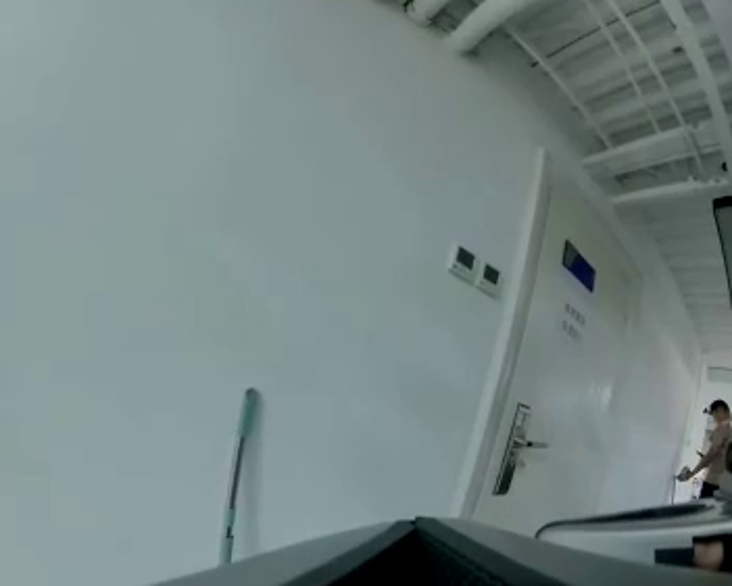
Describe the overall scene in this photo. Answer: This is a tilted indoor view of a white wall with a door, two small wall panels and a pole leaning on the left. White pipes and beams run across the ceiling. A person wearing a dark cap is in the background at the right edge.
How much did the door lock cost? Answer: The photo can't show what the lock cost.
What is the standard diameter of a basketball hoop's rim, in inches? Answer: 18 inches
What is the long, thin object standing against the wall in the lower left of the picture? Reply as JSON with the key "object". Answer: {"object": "pole"}
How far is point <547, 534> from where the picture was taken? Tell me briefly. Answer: Roughly 4.6 inches.
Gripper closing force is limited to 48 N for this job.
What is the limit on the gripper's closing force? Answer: 48 N
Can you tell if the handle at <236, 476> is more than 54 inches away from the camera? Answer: no
